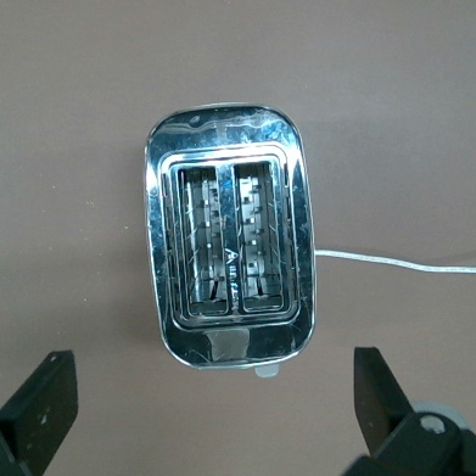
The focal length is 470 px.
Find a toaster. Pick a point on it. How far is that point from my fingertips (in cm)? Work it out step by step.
Where the fingertips would meet: at (215, 357), depth: about 16.4 cm
Toaster: at (229, 245), depth: about 44.5 cm
Forward = object depth - fingertip depth = 44.5 - 16.4 = 28.1 cm
Right of the fingertips: about -0.5 cm
Down from the fingertips: about -0.4 cm
Distance = sqrt(forward^2 + right^2 + down^2) = sqrt(28.1^2 + (-0.5)^2 + (-0.4)^2) = 28.1 cm
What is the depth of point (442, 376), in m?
0.626
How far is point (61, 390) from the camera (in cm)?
13.9
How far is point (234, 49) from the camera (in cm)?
61.8
